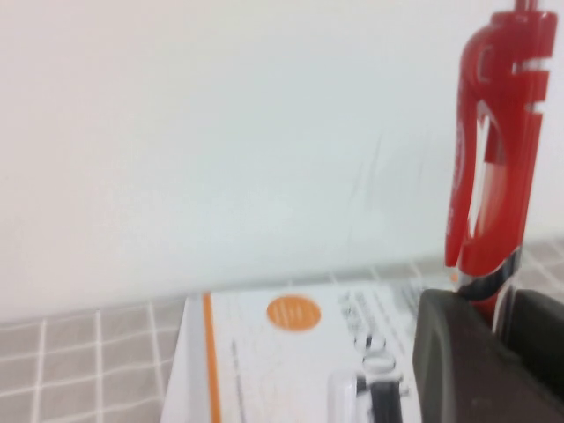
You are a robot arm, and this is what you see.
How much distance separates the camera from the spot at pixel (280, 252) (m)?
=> 0.552 m or so.
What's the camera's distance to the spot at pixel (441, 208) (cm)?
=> Roughly 57.2 cm from the viewpoint.
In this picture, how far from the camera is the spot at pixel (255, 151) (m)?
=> It's roughly 0.481 m from the lens.
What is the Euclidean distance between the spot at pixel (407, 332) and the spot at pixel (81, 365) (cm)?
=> Best guess: 29.3 cm.
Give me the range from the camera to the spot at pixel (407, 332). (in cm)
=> Around 49.8 cm.
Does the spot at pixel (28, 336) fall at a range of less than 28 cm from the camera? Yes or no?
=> no
